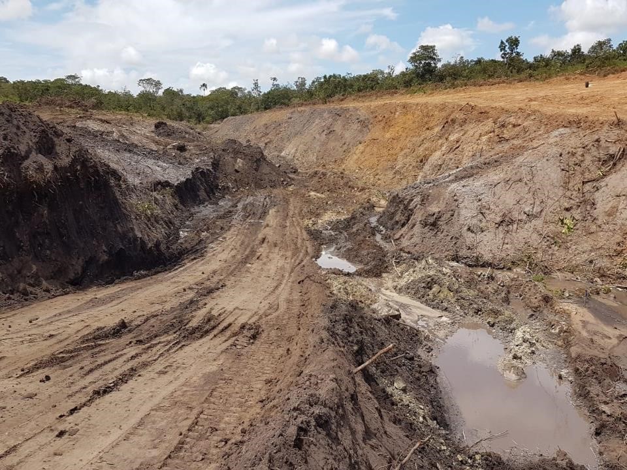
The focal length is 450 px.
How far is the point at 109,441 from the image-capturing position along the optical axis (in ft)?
18.0

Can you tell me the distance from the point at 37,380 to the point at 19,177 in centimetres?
522

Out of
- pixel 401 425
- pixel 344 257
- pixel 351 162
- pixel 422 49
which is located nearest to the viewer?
pixel 401 425

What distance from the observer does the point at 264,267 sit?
12.5 m

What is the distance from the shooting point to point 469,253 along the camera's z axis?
1248 cm

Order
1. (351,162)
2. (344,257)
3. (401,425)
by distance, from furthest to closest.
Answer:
1. (351,162)
2. (344,257)
3. (401,425)

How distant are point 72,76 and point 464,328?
57.3 m

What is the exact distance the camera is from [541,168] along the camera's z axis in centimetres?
1298

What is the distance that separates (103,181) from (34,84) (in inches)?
1288

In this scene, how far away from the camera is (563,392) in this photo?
7621mm

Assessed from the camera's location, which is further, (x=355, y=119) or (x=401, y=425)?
(x=355, y=119)

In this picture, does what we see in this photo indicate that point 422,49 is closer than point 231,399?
No

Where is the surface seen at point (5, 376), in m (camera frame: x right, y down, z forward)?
(-4.60, 2.11, 6.67)

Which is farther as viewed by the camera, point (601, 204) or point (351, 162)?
point (351, 162)

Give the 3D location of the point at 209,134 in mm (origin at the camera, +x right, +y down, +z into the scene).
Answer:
(-10742, -10338, 46062)

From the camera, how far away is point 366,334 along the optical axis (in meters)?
8.19

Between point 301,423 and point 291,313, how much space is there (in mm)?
4804

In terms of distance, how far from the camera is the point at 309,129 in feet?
111

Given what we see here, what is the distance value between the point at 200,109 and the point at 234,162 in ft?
105

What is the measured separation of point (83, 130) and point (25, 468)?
19.3 meters

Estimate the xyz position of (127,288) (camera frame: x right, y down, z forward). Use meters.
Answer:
(-4.45, 1.27, 10.66)

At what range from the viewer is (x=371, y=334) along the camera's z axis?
327 inches

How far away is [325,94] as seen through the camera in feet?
138
